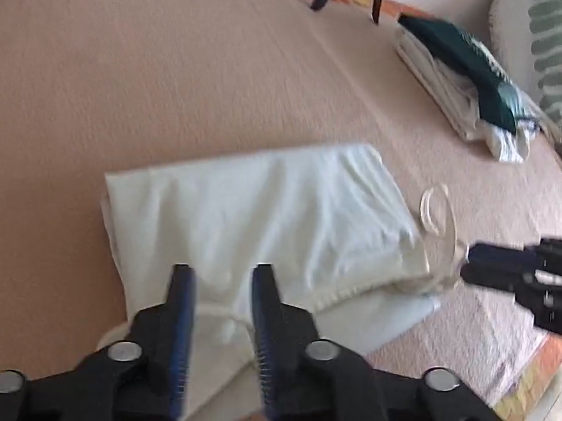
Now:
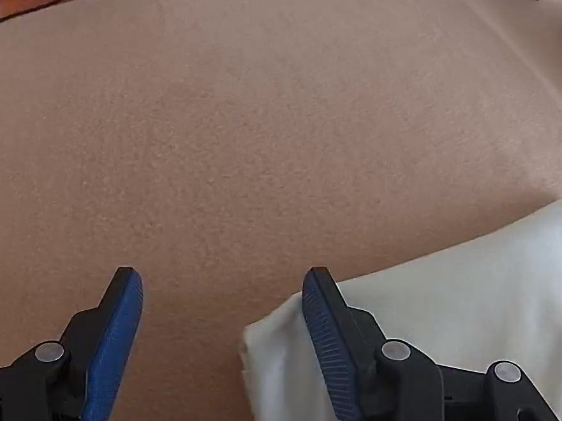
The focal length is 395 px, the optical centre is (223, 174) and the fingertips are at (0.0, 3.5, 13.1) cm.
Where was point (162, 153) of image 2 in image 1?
[59, 94]
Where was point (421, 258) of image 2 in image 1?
[213, 159]
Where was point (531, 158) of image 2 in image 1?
[319, 124]
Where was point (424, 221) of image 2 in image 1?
[224, 146]
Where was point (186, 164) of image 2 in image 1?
[74, 101]
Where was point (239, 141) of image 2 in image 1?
[109, 90]
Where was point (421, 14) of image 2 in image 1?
[259, 25]
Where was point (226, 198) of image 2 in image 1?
[97, 122]
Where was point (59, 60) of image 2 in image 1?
out of view
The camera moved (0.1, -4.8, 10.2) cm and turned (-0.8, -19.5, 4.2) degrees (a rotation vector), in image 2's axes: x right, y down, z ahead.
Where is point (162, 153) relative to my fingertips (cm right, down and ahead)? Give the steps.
Match in image 1: (59, 94)
Lens distortion: too large to triangulate
Depth by eye ~ 18.7 cm
Right of the camera = (x - centre x) * depth / focal length = (162 - 223) * 18.7 / 395 = -2.9 cm
Down from the camera = (y - centre y) * depth / focal length = (153 - 174) * 18.7 / 395 = -1.0 cm
From the fingertips = (right, down, depth) - fingertips = (-2.9, -1.0, 18.7) - (0.0, 3.5, 13.1) = (-2.9, -4.5, 5.6) cm
Between the fingers? no
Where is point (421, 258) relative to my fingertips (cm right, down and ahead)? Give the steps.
Match in image 1: (213, 159)
Lens distortion: too large to triangulate
Depth by eye ~ 14.1 cm
Right of the camera ~ 7.9 cm
Down from the camera ~ 3.4 cm
From the fingertips = (right, down, depth) - fingertips = (7.9, 3.4, 14.1) - (0.0, 3.5, 13.1) = (7.9, -0.1, 1.0) cm
Between the fingers? no
